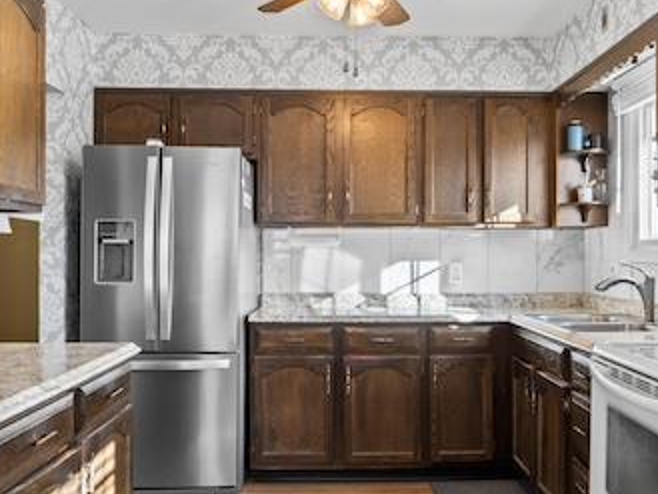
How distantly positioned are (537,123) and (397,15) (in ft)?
5.10

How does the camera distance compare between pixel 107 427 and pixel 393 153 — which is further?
pixel 393 153

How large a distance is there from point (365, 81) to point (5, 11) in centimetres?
233

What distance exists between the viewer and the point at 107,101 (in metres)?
4.27

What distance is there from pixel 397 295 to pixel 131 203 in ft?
5.50

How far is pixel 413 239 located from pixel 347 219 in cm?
51

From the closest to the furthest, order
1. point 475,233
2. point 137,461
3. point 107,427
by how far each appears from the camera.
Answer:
point 107,427, point 137,461, point 475,233

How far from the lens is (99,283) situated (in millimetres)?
3644

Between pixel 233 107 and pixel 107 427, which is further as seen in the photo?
pixel 233 107

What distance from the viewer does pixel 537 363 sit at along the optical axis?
3.40 metres

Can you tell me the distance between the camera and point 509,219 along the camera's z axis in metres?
4.19

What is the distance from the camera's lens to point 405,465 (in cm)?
387

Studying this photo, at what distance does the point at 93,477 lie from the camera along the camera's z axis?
2207 mm

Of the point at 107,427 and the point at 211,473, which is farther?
the point at 211,473

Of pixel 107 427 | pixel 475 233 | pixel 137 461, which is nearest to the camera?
pixel 107 427

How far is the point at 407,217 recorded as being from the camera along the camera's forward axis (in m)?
4.18

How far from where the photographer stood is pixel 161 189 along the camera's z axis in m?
3.64

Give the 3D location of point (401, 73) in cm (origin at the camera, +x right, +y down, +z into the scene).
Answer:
(43, -104, 425)

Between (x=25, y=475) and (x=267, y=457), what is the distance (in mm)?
2256

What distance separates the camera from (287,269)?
447 cm

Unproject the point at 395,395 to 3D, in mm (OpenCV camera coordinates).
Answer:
(364, 808, 3879)

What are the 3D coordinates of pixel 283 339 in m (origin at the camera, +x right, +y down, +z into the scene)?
(-0.24, 0.50, 3.88)

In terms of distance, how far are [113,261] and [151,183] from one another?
0.44 metres
